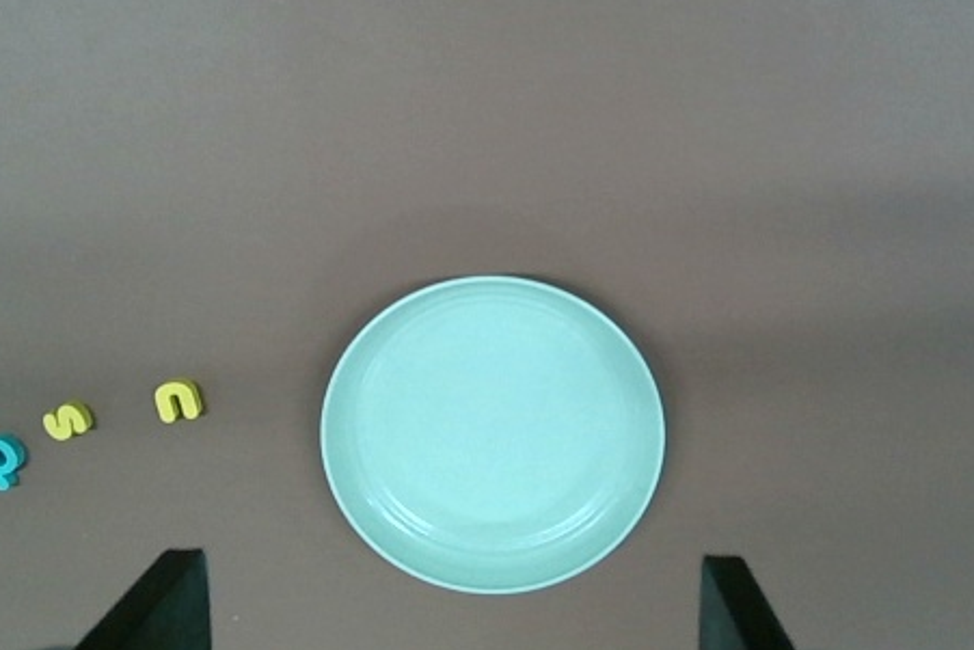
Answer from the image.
[request] What about the round mint-green plate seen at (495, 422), within 7.2 inches of the jaw tips? True or false?
[reply] False
